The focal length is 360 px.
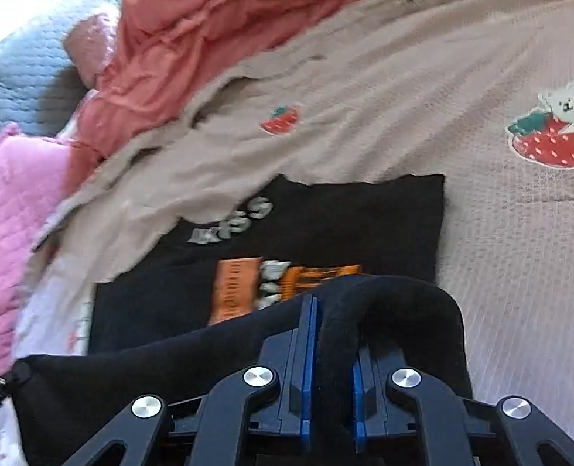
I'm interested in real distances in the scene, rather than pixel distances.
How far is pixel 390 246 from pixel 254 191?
0.573 feet

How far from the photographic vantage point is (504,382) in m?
0.143

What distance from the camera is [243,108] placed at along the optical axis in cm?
49.1

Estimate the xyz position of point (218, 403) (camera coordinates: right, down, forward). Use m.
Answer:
(-0.016, 0.037, 0.071)

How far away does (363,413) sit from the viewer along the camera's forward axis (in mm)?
71

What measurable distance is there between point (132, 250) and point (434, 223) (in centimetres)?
38.4

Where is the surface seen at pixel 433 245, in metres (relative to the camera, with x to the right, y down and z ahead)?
(0.089, 0.008, 0.207)

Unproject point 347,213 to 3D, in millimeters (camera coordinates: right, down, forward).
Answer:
(44, -14, 263)

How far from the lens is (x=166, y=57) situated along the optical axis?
56.4 cm

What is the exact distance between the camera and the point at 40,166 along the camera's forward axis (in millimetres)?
750

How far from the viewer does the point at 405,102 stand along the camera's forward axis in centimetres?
30.5

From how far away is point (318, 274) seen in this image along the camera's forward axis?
0.236 m

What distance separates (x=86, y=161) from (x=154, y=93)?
36.7 centimetres

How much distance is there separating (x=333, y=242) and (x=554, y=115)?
194mm

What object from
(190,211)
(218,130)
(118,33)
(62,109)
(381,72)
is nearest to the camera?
(381,72)

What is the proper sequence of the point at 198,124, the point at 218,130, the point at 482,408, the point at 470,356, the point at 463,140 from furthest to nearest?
the point at 198,124, the point at 218,130, the point at 463,140, the point at 470,356, the point at 482,408

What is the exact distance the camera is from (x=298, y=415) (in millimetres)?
70

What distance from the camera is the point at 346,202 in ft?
0.885

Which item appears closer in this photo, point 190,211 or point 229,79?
point 190,211

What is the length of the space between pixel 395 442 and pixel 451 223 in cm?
18.2

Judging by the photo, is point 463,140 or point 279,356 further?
point 463,140

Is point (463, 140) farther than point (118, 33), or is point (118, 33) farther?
point (118, 33)

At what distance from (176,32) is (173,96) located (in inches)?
4.74
